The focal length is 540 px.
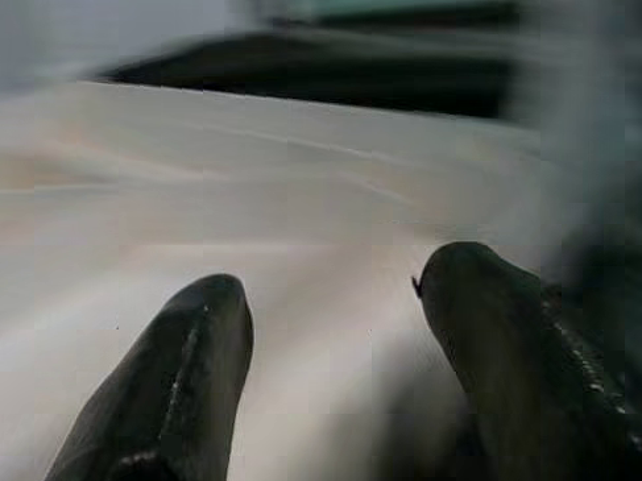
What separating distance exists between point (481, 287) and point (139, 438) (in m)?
0.05

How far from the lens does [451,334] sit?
9.5 centimetres

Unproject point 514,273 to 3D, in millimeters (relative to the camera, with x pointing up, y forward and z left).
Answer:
(-5, 82, -29)

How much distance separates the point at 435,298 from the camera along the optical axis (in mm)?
100

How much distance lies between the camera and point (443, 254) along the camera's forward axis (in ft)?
0.32

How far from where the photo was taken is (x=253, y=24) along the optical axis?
0.81 m

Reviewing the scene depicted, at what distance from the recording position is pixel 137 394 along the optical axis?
63 mm

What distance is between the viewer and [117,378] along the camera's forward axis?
66mm

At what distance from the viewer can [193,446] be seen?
62 millimetres

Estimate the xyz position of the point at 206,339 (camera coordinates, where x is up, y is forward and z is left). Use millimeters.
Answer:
(-14, 73, 16)

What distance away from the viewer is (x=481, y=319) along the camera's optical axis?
8.1 centimetres

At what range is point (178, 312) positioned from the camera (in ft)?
0.25

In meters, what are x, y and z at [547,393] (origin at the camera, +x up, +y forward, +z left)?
(-0.018, 0.064, -0.026)
